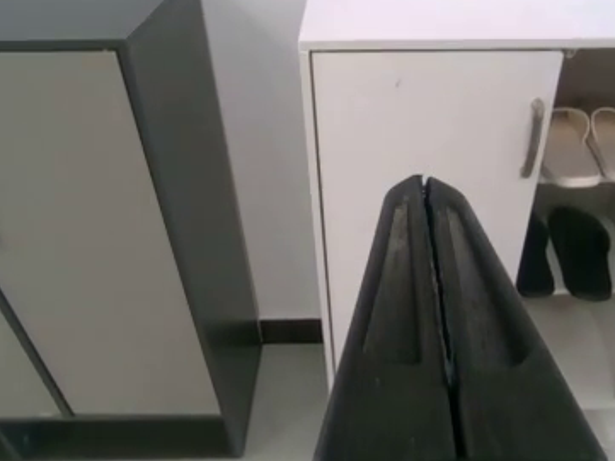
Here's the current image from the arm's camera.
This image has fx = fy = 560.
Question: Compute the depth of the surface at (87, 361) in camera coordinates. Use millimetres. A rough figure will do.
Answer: 878

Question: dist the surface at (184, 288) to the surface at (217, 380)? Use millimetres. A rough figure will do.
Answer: 200

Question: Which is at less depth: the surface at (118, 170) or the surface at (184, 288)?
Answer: surface at (118, 170)

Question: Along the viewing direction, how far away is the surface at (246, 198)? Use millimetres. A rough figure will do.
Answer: 1007

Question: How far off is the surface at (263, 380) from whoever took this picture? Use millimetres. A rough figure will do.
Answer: 1146

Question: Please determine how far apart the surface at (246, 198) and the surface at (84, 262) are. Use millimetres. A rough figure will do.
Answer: 323

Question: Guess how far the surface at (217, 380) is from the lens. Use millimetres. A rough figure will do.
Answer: 893

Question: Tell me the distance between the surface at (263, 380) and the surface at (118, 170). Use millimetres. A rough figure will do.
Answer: 620

